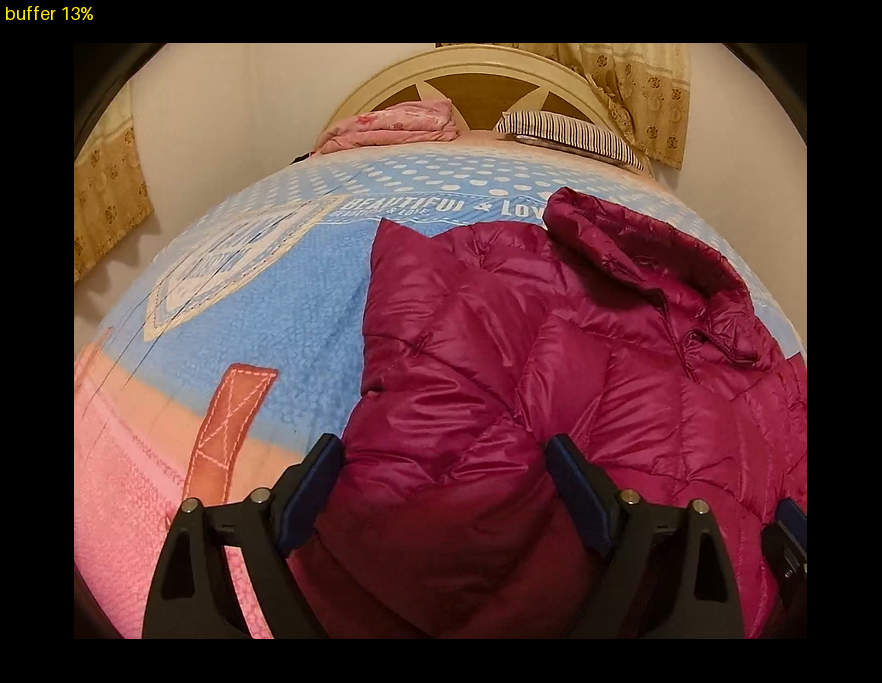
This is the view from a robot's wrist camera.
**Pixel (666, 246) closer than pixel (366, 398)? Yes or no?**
No

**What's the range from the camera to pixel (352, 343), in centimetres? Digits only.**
17

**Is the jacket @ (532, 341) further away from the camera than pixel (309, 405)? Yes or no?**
No

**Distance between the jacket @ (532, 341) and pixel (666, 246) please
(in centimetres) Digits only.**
21

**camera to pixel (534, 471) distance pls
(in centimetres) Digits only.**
9

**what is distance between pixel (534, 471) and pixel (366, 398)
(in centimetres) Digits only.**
7

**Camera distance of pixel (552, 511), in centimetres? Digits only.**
8

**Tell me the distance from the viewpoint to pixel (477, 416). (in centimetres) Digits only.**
10

